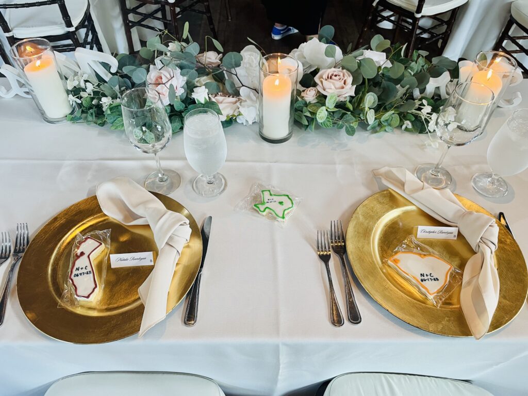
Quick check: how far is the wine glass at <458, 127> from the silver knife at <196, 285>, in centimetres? 57.3 centimetres
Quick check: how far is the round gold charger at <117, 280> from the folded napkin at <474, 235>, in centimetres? 60.9 centimetres
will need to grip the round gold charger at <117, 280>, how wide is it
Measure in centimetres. 31.2 centimetres
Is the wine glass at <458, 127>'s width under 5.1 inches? yes
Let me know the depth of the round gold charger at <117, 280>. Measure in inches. 33.3 inches
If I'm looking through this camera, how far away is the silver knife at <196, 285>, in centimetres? 84.2 centimetres
